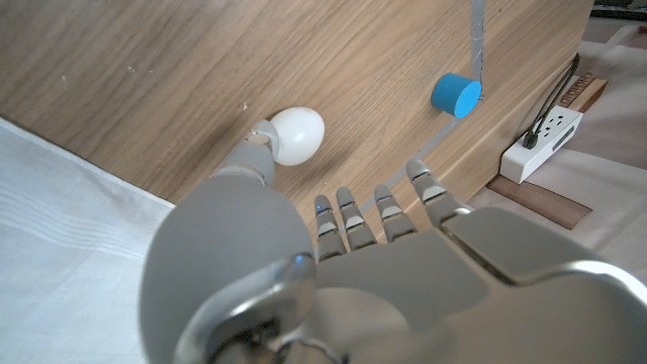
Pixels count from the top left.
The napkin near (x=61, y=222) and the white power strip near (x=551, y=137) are 0.729 m apart.
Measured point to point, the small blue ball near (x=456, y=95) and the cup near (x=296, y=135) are 0.199 m apart.
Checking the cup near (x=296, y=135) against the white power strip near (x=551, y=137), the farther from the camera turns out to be the white power strip.
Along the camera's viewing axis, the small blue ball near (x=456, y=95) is 0.256 m out.
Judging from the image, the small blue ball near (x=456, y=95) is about 0.053 m long.
